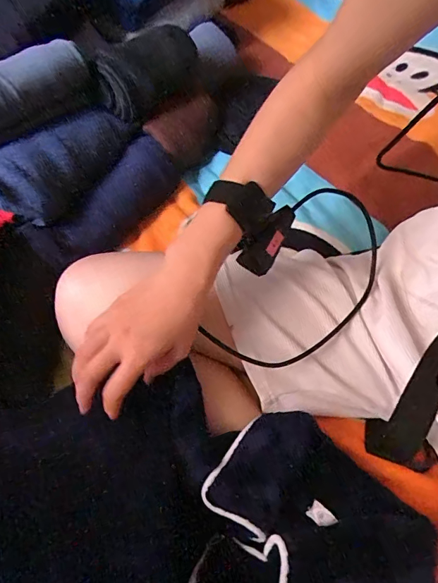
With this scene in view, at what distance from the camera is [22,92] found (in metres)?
0.51

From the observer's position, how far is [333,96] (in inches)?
13.87

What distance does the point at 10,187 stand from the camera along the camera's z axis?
18.67 inches

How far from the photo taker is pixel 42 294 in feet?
1.56

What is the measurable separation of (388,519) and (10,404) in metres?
0.39

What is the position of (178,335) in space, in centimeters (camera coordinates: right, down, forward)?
(-3.6, 4.0, 35.6)

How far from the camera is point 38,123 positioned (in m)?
0.53

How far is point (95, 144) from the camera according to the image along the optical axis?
0.60 m

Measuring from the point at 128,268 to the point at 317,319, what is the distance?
22.4 cm

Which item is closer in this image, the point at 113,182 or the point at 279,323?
the point at 279,323

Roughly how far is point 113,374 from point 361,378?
0.872ft

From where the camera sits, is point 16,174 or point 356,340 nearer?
point 356,340

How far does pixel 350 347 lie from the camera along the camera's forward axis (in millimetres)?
439

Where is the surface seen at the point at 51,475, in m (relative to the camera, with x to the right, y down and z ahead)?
(-0.183, 0.200, 0.428)

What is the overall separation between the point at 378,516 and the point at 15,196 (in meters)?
0.52

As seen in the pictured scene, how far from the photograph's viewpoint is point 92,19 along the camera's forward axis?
730mm

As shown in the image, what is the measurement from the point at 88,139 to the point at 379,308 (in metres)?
0.46

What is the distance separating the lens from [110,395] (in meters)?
0.35

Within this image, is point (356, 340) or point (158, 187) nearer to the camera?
point (356, 340)

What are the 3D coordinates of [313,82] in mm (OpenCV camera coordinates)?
(79, -176, 344)

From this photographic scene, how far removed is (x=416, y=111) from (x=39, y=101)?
0.71 meters

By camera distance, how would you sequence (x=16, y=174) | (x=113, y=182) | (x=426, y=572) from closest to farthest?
1. (x=426, y=572)
2. (x=16, y=174)
3. (x=113, y=182)

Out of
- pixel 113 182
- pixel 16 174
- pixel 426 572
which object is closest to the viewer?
pixel 426 572
